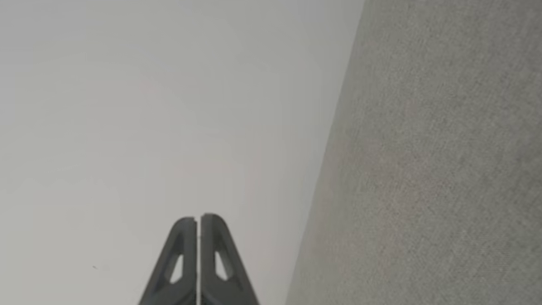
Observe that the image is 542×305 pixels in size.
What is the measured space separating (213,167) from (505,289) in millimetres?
406

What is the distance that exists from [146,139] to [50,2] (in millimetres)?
200

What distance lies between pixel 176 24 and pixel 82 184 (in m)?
0.247

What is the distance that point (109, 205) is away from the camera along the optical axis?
54.4 cm

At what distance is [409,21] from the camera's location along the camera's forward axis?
0.939 feet

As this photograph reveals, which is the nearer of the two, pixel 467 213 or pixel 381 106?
pixel 467 213

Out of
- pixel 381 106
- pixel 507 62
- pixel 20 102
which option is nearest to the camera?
pixel 507 62

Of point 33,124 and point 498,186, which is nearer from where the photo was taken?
point 498,186

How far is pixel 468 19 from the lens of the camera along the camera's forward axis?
227mm

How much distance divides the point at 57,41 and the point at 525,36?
0.447 meters

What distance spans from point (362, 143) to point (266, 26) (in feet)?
0.749

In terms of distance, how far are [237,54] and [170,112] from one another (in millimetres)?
110

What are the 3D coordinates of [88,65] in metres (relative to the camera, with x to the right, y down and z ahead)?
(-0.220, -0.106, 0.468)

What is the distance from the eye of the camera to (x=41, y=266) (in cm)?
55.3

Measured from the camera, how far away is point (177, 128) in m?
0.525

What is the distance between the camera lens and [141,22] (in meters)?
0.466

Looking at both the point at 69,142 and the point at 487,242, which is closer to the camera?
the point at 487,242

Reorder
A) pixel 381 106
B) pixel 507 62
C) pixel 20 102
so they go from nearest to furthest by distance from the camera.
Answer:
pixel 507 62, pixel 381 106, pixel 20 102

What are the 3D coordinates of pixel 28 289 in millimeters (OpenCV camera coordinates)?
(-364, 210, 560)

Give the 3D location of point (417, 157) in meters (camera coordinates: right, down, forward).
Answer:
(0.086, 0.003, 0.265)

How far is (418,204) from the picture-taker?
0.862 feet

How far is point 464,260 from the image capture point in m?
0.221

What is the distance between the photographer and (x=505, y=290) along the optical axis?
0.643ft
